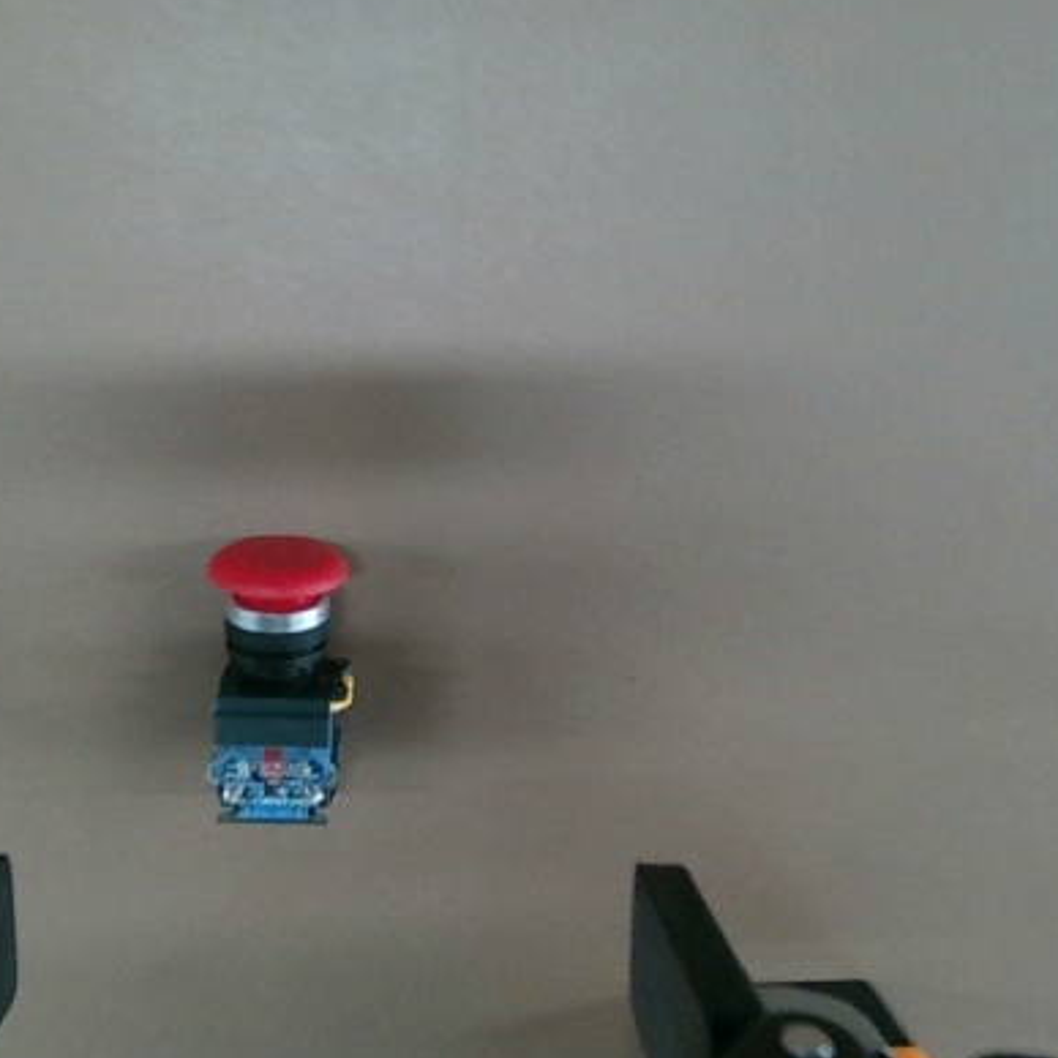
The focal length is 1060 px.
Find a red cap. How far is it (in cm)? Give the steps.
Location: (271, 571)
Opposite edges: (208, 573), (347, 573)
Size in pixels = 347 - 208 = 139 px
Actual size ≈ 3.8 cm
Distance = focal length · actual size / size in pixels = 1060 · 3.8 / 139 = 29.0 cm
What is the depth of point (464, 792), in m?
0.333
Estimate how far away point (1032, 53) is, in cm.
28.4
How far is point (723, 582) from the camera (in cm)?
31.8
